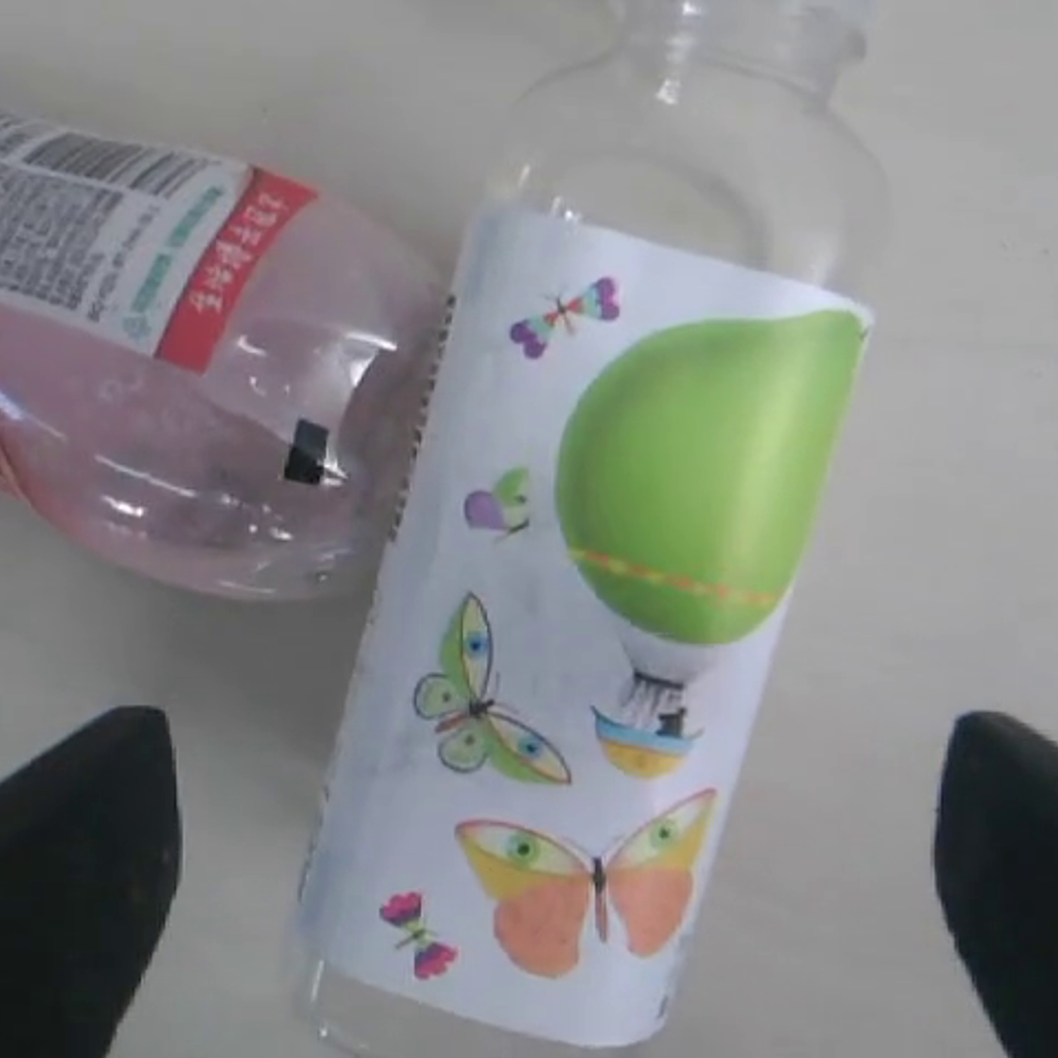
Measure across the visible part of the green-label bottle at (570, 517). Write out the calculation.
Actual span ≈ 5.7 cm
Edge pixels: (411, 477), (793, 575)
Apparent span = √((793 − 411)² + (575 − 477)²) = 394 px
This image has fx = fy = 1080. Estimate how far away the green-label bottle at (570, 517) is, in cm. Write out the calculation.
Depth = focal length × actual span ÷ apparent span = 1080 × 5.7 ÷ 394 = 15.6 cm
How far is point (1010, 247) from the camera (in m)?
0.205
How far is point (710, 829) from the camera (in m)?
0.160
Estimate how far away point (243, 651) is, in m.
0.222
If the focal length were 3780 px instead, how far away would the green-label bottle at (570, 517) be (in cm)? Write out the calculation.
Depth = focal length × actual span ÷ apparent span = 3780 × 5.7 ÷ 394 = 54.7 cm
